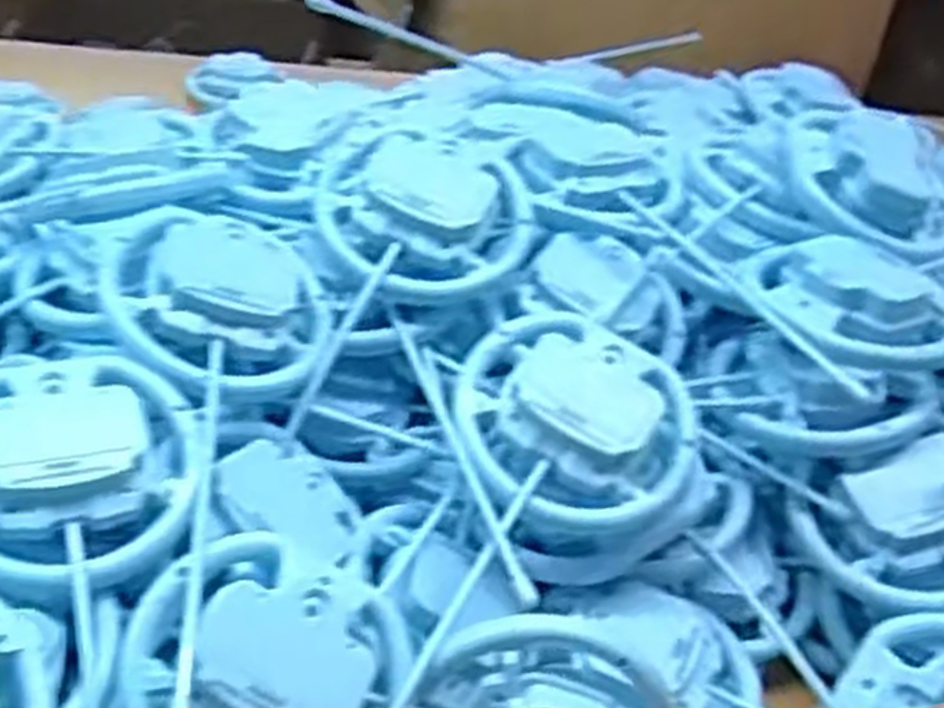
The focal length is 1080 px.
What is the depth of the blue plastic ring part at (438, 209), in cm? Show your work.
Opposite edges: (313, 220), (535, 220)
Actual size ~ 10.6 cm
Size in the image = 535 - 313 = 222 px
Depth = focal length * actual size / size in the image = 1080 * 10.6 / 222 = 51.6 cm
